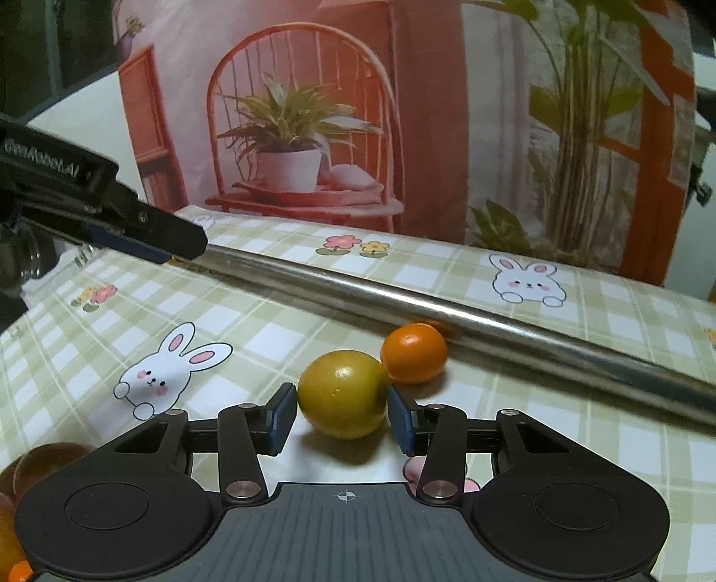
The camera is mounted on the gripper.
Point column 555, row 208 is 0.0 centimeters above the table.
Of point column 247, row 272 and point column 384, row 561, point column 384, row 561 is higher.
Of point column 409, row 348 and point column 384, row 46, point column 409, row 348 is lower.
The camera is 15.5 centimeters above the table.
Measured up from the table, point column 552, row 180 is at 4.4 centimeters.
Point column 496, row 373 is 0.0 centimeters above the table.
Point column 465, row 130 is 10.2 centimeters above the table.
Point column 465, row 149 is 7.0 centimeters above the table.
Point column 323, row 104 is 14.5 centimeters above the table.
